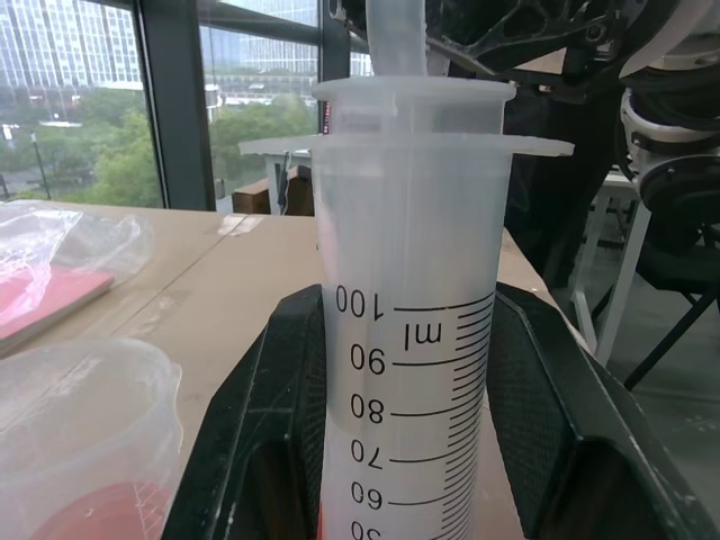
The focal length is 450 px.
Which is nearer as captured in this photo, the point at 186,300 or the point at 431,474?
the point at 431,474

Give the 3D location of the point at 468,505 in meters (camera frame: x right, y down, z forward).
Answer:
(0.024, 0.053, 0.098)

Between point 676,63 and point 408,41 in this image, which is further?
point 676,63

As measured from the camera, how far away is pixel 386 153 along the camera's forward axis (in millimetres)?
72

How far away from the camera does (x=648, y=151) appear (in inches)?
10.95

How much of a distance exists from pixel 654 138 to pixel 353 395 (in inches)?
10.92

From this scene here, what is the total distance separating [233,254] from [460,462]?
0.45 metres

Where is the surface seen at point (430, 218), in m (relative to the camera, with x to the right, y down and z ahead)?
(0.012, -0.009, 0.074)

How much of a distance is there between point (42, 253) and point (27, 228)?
0.04 meters

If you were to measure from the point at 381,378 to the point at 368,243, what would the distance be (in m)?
0.03

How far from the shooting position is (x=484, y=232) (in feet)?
0.26

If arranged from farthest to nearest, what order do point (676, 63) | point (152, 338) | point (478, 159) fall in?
point (152, 338)
point (676, 63)
point (478, 159)

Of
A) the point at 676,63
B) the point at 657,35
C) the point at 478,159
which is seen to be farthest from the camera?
the point at 676,63

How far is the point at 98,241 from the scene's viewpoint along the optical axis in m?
0.43

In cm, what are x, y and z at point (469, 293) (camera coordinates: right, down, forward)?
(2.0, 0.4, 8.0)

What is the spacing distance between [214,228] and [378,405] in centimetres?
53.7

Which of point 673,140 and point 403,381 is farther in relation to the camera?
point 673,140

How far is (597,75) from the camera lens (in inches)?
4.91

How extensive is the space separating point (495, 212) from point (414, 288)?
0.067ft

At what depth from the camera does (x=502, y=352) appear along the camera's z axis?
8.6 cm

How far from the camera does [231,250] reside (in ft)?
1.69

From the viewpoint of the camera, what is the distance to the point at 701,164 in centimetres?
26.4

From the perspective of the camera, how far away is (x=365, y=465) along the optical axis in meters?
0.09
